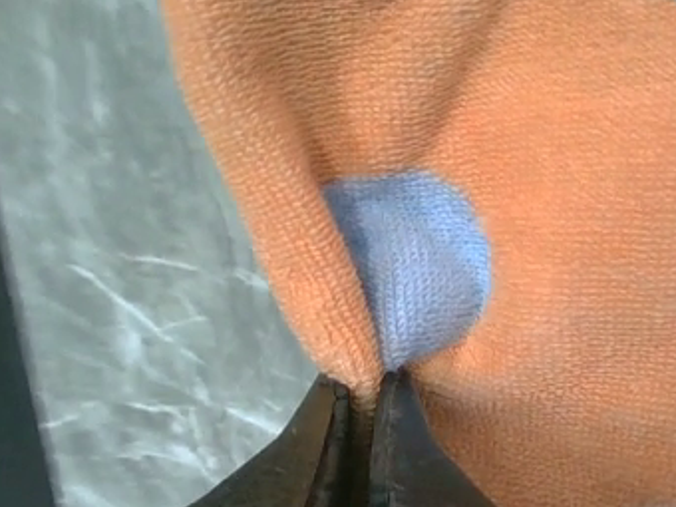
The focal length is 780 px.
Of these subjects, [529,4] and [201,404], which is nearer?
[529,4]

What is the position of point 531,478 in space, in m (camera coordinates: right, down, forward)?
(0.034, 0.039, 0.133)

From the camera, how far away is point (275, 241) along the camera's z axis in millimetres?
130

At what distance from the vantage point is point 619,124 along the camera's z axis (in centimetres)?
12.1

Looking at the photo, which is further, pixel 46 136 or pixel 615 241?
pixel 46 136

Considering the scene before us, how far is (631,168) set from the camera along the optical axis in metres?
0.120

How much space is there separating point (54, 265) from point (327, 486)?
165 mm

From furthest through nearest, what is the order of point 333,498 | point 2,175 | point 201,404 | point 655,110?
1. point 2,175
2. point 201,404
3. point 655,110
4. point 333,498

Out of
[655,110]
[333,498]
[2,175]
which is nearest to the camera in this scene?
[333,498]

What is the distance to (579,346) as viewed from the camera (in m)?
0.126

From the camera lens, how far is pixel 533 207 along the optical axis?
130 millimetres

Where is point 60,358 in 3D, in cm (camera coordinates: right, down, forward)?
(-8.3, 3.2, 23.9)

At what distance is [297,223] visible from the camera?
129mm

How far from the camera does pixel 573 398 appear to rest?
0.128 meters

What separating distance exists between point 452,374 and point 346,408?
0.025 metres

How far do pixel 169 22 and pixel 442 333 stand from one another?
6.7 cm

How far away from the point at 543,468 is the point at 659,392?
0.024 metres

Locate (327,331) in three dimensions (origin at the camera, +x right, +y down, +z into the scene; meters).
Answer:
(-0.002, 0.013, 0.130)

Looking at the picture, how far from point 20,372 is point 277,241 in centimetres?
15.6

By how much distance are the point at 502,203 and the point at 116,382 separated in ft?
0.453

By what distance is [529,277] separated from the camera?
0.429 feet

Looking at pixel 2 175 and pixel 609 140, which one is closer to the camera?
pixel 609 140

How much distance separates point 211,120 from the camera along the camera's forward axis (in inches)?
5.01
